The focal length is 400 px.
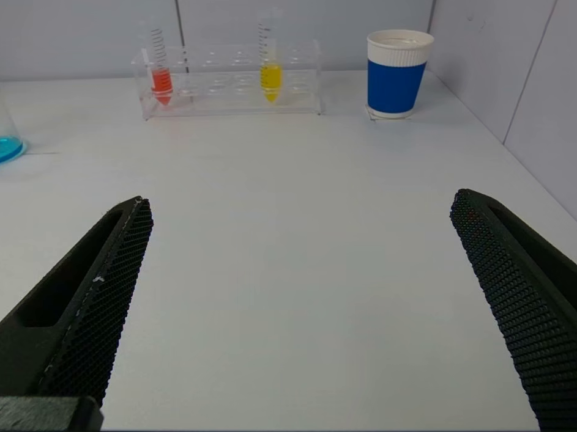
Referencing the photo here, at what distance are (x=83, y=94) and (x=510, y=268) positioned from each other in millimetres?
659

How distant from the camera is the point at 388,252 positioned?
0.32 meters

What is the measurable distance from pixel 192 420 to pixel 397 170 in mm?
304

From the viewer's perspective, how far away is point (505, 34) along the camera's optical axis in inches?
17.71

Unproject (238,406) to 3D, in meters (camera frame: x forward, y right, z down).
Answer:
(0.216, -0.027, 0.105)

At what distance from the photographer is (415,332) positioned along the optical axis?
255 mm

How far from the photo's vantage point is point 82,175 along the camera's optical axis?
410 mm

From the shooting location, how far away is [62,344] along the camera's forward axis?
72 millimetres

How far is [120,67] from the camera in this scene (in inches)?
26.13

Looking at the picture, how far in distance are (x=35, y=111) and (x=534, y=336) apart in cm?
64.9

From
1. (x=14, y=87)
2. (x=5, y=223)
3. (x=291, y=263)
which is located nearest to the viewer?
(x=291, y=263)

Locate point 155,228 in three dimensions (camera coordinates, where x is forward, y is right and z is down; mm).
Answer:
(340, -116, 11)

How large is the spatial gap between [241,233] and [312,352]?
126 millimetres

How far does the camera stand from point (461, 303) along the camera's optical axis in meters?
0.28

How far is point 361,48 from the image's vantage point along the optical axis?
2.183ft

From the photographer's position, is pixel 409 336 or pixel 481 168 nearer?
pixel 409 336

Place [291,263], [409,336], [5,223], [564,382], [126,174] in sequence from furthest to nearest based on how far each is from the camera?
1. [126,174]
2. [5,223]
3. [291,263]
4. [409,336]
5. [564,382]

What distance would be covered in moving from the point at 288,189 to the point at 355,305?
0.15m

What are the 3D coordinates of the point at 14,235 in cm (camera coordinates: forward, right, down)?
(33.3, -23.8, 1.7)

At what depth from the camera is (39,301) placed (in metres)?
0.08

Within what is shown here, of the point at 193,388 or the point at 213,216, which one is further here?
the point at 213,216

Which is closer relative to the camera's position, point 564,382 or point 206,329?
point 564,382

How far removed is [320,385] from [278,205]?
0.589 ft
